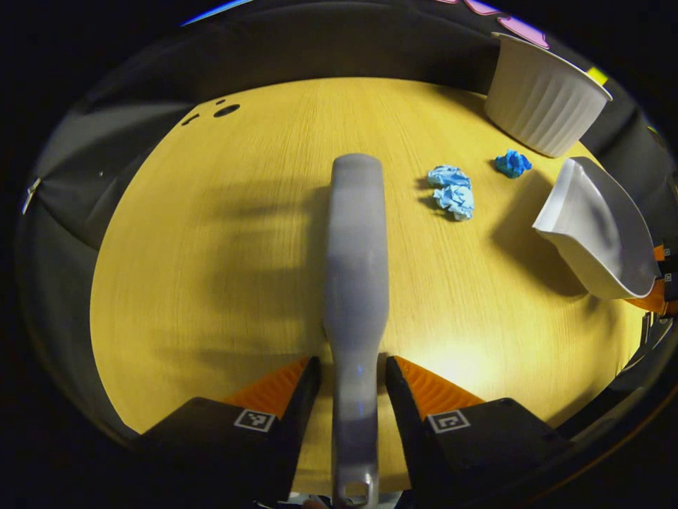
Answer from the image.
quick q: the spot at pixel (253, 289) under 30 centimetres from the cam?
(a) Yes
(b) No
a
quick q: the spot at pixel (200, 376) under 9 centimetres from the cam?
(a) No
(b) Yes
a
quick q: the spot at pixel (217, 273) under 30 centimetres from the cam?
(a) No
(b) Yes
b
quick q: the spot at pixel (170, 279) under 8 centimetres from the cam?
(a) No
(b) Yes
a
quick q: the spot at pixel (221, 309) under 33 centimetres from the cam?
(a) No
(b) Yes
b
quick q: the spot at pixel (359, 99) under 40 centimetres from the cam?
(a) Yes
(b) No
a
